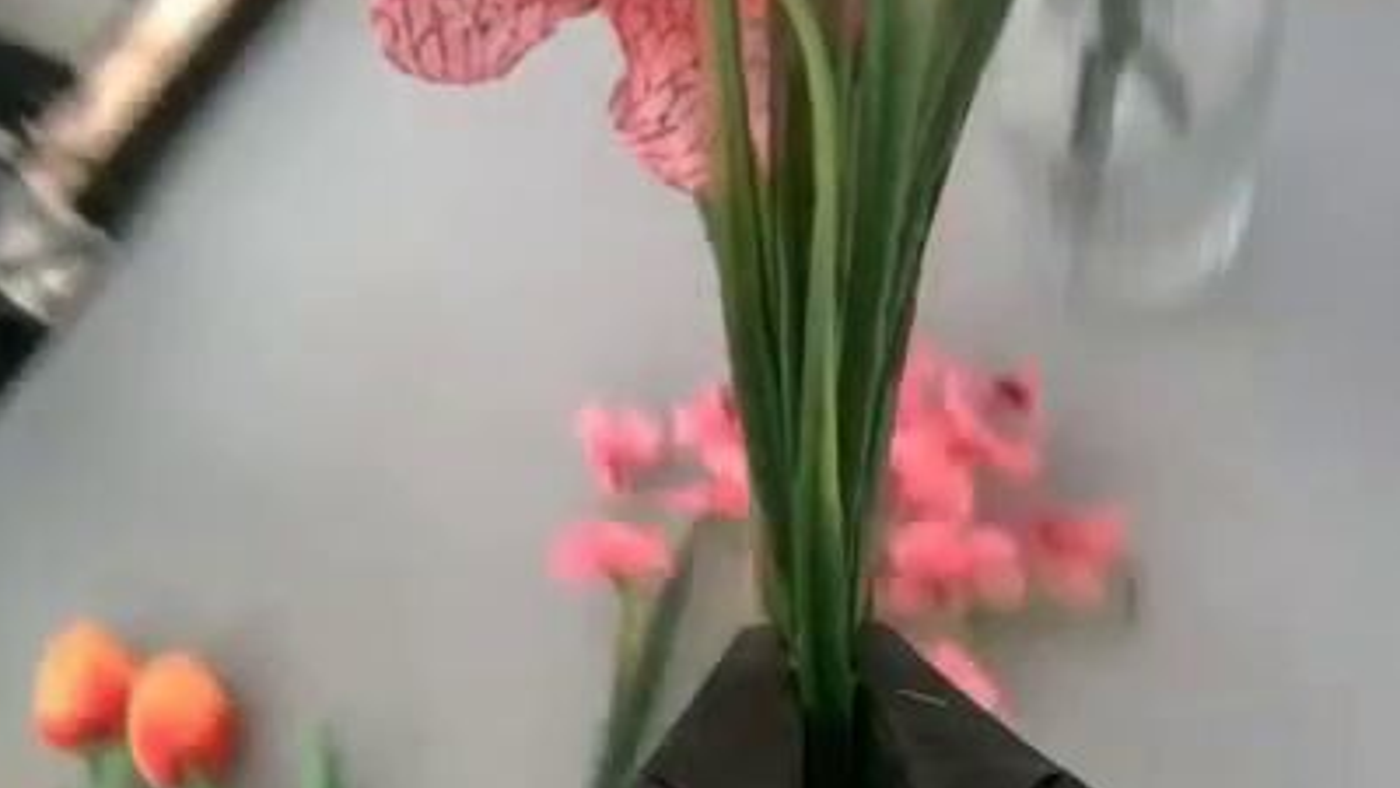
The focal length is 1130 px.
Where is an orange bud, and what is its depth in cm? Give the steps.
Location: (89, 667)
Edge pixels: (65, 748), (99, 623)
Size in pixels = √((99 − 65)² + (748 − 623)²) = 130 px
Real size ≈ 4.7 cm
Distance = focal length × real size ÷ size in pixels = 1130 × 4.7 ÷ 130 = 40.9 cm
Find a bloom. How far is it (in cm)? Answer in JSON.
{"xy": [603, 551], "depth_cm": 37.0}
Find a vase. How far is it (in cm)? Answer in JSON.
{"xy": [1139, 54], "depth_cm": 26.4}
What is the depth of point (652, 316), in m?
0.411
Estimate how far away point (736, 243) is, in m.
0.094
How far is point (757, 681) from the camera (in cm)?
8.9
